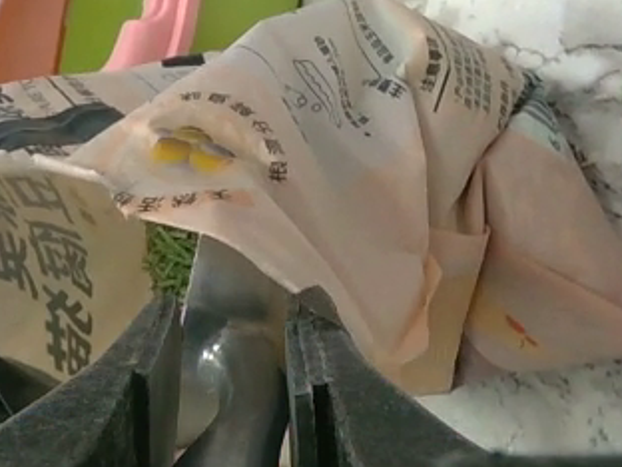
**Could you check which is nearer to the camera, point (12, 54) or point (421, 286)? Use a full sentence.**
Comparing point (12, 54) with point (421, 286), the nearer to the camera is point (421, 286).

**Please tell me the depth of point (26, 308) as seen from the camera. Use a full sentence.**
The z-distance from the camera to point (26, 308) is 20.1 cm.

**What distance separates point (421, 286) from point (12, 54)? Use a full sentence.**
The 3D distance between point (421, 286) and point (12, 54) comes to 58.4 cm.

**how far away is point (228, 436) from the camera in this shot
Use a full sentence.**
The camera is separated from point (228, 436) by 11.1 cm.

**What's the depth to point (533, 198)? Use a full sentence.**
The distance from the camera to point (533, 198) comes out to 23.4 cm.

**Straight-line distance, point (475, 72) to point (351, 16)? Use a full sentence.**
The vector from point (475, 72) to point (351, 16) has a length of 4.2 cm.

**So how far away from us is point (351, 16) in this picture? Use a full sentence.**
Looking through the camera, point (351, 16) is about 24.4 cm away.

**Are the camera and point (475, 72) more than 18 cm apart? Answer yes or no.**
Yes.

